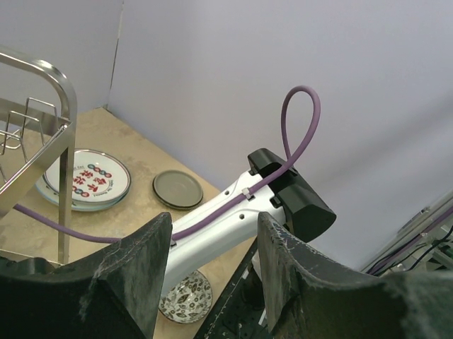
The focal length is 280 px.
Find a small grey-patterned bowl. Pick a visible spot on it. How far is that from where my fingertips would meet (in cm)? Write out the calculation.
Where the fingertips would meet: at (214, 218), depth ~ 14.8 cm
Small grey-patterned bowl: at (187, 301), depth ~ 57.3 cm
Forward = object depth - fingertip depth = 57.3 - 14.8 = 42.5 cm
Right of the fingertips ~ -8.0 cm
Down from the fingertips ~ 24.7 cm
Distance = sqrt(forward**2 + right**2 + down**2) = sqrt(42.5**2 + (-8.0)**2 + 24.7**2) = 49.8 cm
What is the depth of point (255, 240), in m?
0.797
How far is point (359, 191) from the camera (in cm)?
71.4
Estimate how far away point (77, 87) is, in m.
0.859
